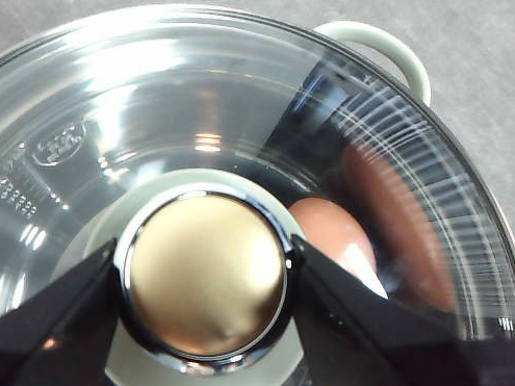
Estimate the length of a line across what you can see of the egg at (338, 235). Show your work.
Real span ≈ 4.9 cm
Edges: (296, 203), (375, 264)
Span in pixels = √((375 - 296)² + (264 - 203)²) = 100 px
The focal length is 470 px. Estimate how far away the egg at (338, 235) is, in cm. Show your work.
Depth = focal length × real span / span in pixels = 470 × 4.9 / 100 = 23.0 cm
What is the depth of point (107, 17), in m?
0.202
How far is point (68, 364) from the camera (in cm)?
8.7
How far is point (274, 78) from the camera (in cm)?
21.8
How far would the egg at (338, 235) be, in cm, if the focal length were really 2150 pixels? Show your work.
Depth = focal length × real span / span in pixels = 2150 × 4.9 / 100 = 105.3 cm
